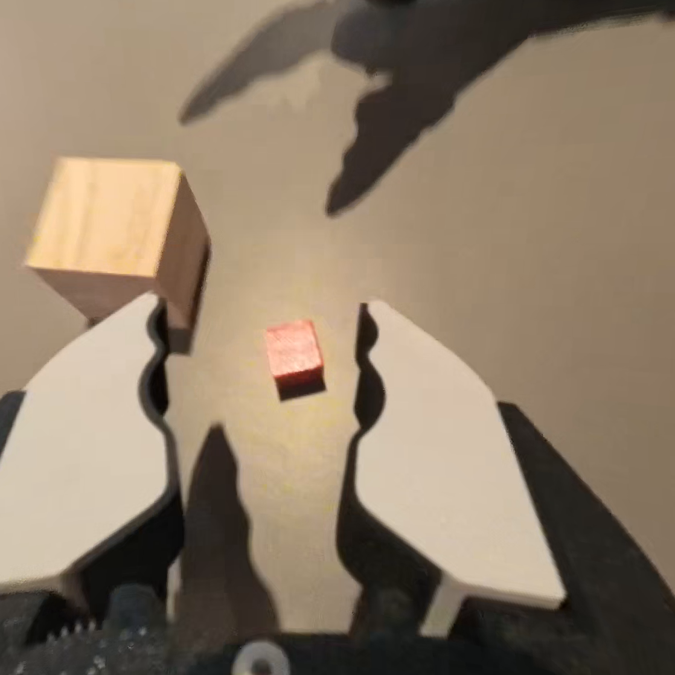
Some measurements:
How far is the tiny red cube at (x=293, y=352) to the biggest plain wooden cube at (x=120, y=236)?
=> The distance is about 3.1 inches.
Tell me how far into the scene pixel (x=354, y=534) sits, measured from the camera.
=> Close to 3.0 inches.
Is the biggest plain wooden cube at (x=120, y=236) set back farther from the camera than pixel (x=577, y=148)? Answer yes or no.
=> No
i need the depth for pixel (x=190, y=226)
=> The camera is 8.0 inches from pixel (x=190, y=226).
